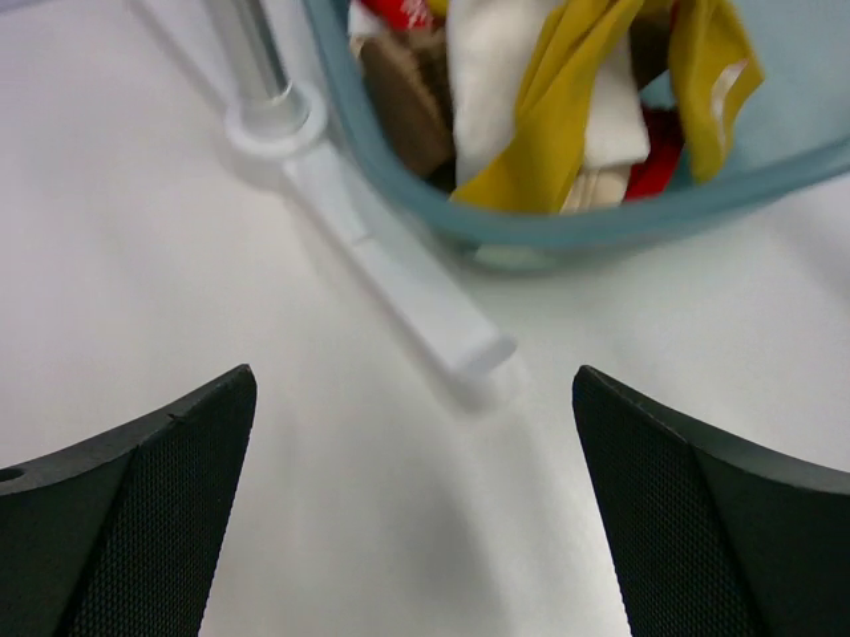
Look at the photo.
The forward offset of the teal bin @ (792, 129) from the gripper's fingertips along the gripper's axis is 19.4 centimeters.
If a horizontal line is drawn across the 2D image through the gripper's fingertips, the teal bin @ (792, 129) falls above it.
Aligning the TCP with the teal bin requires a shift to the right.
